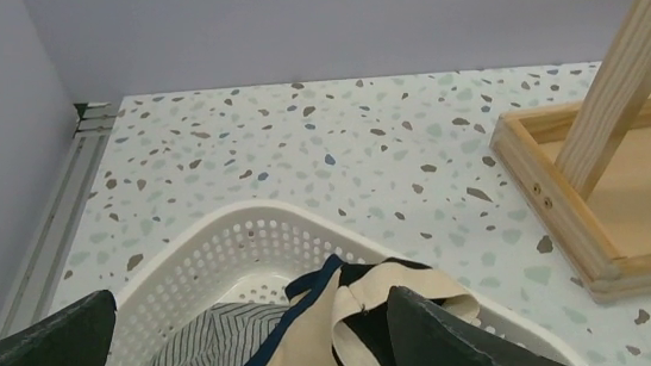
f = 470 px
**Question:** Do we move right or left to line up with the white basket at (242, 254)?
**Answer:** Left, as far as I can tell.

**Question:** Given the gripper's current pointing direction, how far ahead of the fingertips is the white basket?
**Answer:** Close to 0.204 metres.

